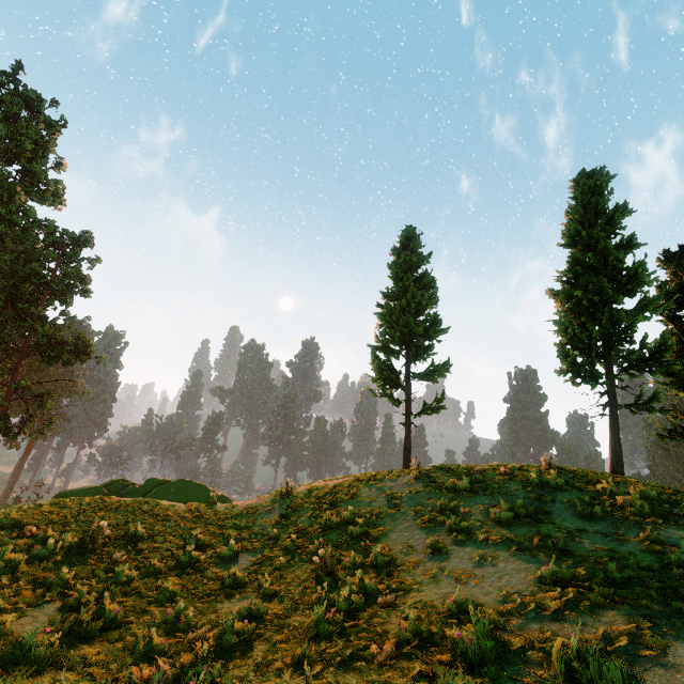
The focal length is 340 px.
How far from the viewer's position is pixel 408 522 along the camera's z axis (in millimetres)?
11086

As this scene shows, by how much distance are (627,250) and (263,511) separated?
21237mm

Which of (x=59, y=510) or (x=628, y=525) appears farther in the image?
(x=59, y=510)

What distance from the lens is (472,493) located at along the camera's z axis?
11828 mm

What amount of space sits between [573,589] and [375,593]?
3682 millimetres

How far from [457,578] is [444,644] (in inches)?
103

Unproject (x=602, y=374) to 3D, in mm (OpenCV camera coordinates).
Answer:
(11307, 1416, 14859)

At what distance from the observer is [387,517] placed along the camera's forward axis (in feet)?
38.5

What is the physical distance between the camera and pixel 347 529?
1174 centimetres

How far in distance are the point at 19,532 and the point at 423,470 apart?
13971 mm

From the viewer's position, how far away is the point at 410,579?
25.4 feet

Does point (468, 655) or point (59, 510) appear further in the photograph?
point (59, 510)

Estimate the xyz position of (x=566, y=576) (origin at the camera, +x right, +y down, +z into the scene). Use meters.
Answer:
(4.07, 4.24, 6.18)

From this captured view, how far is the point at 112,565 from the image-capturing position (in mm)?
8727

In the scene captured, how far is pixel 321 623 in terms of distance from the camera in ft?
18.8

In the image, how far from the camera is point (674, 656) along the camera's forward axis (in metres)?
3.91

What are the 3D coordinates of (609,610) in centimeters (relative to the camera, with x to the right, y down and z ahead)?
(401, 402, 512)

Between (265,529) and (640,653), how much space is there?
1167 centimetres

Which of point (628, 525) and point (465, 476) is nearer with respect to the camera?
point (628, 525)

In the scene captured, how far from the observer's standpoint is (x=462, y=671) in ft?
13.2

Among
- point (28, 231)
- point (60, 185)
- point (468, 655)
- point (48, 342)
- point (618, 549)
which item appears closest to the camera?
point (468, 655)

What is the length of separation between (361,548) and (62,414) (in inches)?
3456

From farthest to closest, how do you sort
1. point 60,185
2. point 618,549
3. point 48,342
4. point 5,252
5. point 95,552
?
point 60,185
point 5,252
point 48,342
point 95,552
point 618,549
